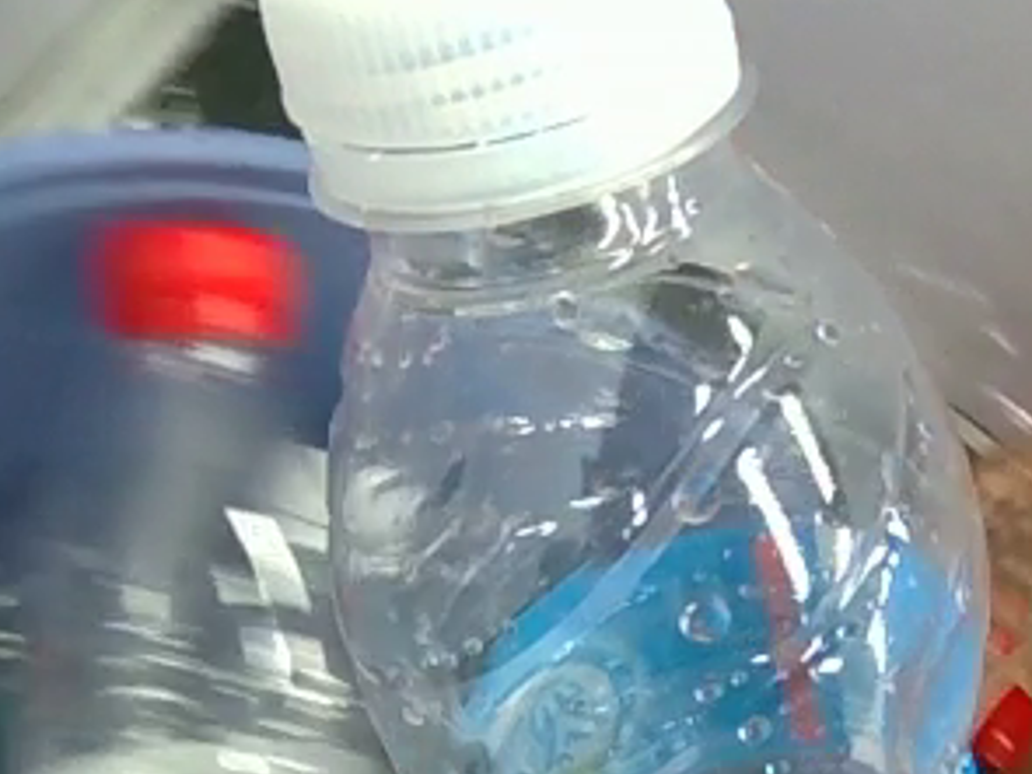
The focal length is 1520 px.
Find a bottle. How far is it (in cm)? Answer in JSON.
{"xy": [659, 541], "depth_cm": 10.4}
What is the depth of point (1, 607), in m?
0.332
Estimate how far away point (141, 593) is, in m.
0.255
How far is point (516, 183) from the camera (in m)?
0.095
